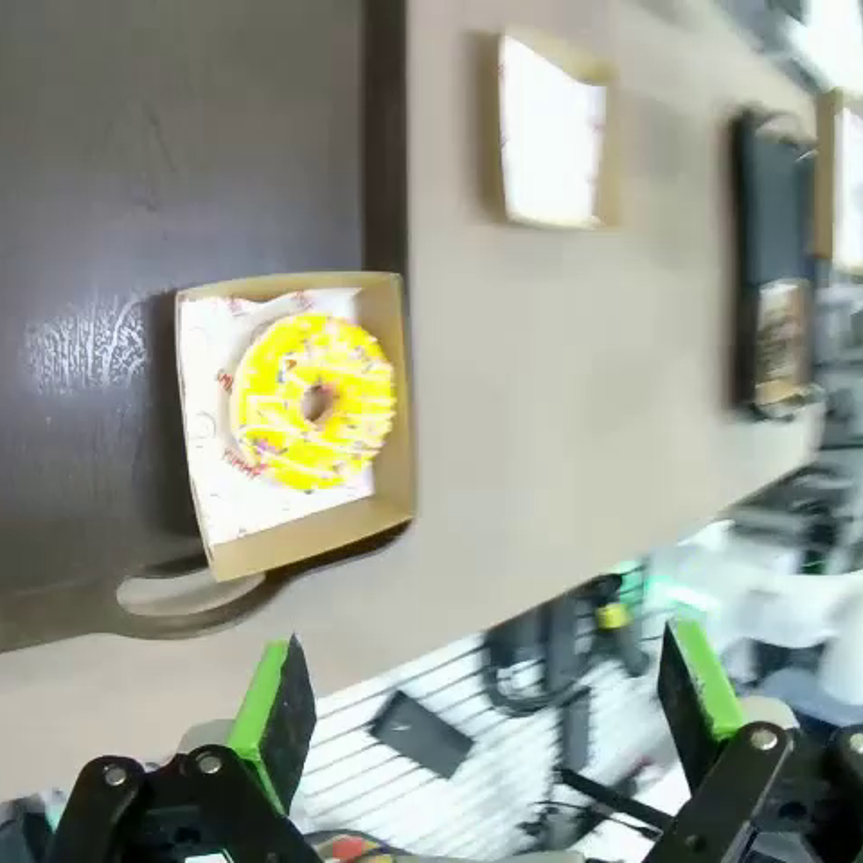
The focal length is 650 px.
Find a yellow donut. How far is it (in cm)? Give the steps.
Position in the image: (315, 403)
Edge pixels: (274, 476), (351, 323)
Apparent span = √((351 - 274)² + (476 - 323)²) = 171 px
Real span ≈ 9.0 cm
Depth = focal length × real span / apparent span = 650 × 9.0 / 171 = 34.2 cm
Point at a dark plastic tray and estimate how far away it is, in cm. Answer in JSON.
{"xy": [110, 153], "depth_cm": 26.6}
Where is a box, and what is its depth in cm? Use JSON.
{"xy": [322, 531], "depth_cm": 35.6}
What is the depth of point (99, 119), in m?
0.26
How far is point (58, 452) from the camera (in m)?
0.27
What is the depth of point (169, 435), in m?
0.31
